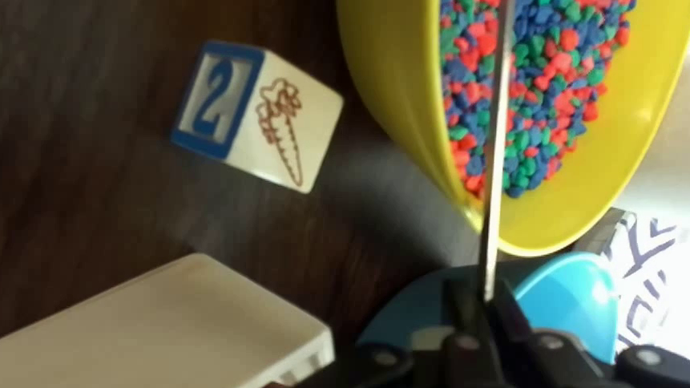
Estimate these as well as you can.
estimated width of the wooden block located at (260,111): 0.029 m.
